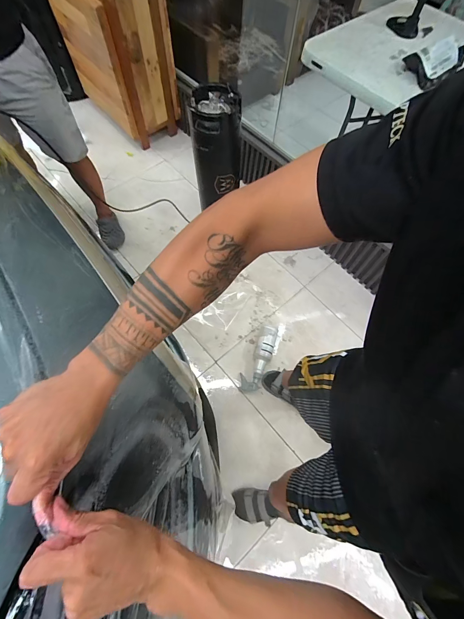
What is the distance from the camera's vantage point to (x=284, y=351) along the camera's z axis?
4.537 ft

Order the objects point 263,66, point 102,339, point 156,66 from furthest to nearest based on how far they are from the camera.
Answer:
point 263,66 → point 156,66 → point 102,339

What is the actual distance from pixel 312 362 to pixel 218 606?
0.496 metres

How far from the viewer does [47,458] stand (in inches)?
9.26

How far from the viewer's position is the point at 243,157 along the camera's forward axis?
167.2cm

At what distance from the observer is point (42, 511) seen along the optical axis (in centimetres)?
24.2

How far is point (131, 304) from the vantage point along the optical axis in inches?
10.89

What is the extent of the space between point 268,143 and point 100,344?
1.687 m

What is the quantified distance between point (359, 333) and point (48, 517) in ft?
4.796

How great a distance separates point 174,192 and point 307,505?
73.96 inches

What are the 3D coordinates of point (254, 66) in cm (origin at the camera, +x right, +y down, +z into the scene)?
(15.7, -172.2, 203.6)

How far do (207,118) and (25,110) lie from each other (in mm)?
647

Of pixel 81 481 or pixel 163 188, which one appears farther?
pixel 163 188

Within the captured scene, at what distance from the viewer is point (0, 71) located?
919mm

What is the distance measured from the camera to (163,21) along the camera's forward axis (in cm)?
148.4

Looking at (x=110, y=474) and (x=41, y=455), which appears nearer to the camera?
(x=41, y=455)

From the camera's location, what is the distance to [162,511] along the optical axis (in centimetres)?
38.9

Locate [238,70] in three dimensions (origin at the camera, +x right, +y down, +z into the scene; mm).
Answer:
(44, -1671, 2004)

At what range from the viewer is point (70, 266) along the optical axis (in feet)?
1.530

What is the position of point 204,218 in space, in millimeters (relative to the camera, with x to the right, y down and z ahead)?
(-26, -86, 271)

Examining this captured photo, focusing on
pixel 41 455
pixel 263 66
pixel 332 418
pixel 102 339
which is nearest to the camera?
pixel 41 455

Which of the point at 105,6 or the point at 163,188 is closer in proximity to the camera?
the point at 105,6

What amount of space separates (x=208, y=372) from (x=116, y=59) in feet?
5.493
